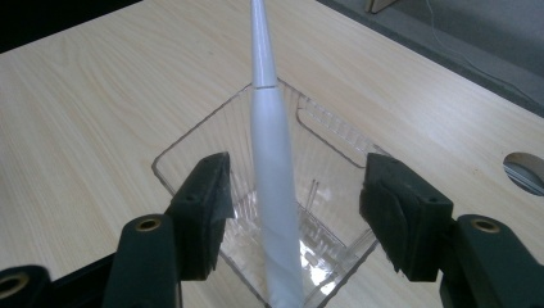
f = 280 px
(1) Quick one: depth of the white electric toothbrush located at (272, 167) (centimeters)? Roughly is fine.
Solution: 16 cm
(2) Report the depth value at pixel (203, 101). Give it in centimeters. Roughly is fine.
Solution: 32 cm
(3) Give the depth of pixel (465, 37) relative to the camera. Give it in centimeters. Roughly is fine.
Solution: 136 cm
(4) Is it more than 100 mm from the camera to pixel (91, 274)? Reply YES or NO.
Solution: NO
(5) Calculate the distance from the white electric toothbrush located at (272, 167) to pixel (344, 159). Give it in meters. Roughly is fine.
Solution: 0.04 m
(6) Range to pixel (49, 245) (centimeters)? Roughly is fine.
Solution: 23 cm
